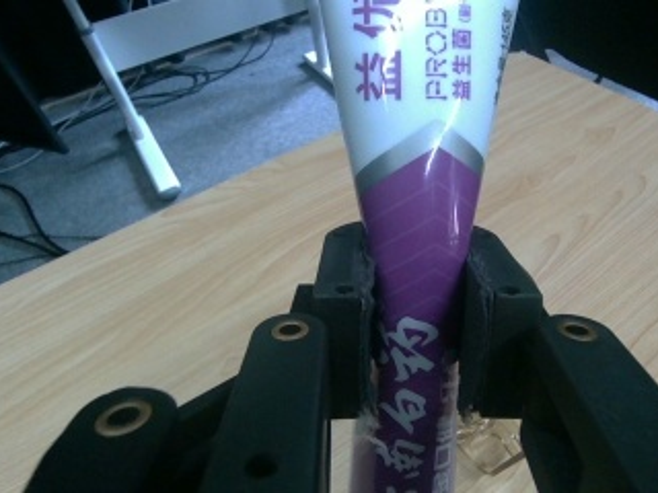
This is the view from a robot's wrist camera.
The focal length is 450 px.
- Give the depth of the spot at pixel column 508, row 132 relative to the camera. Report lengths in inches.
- 17.9in
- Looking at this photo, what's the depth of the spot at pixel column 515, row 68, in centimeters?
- 53.8cm
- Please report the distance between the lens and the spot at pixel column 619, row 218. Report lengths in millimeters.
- 360mm
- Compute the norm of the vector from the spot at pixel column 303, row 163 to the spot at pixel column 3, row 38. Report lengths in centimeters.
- 185.2cm
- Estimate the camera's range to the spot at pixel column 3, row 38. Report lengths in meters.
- 1.733m
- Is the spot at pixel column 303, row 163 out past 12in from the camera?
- yes
